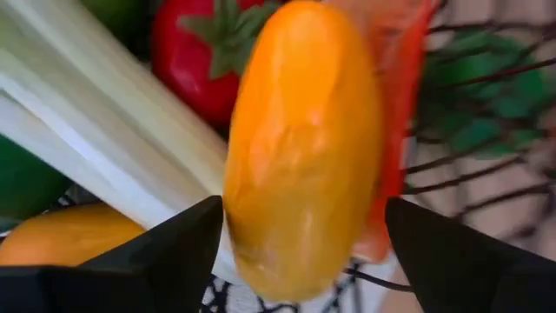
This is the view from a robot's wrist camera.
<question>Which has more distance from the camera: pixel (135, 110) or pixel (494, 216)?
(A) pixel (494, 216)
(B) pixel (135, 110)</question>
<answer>(A)</answer>
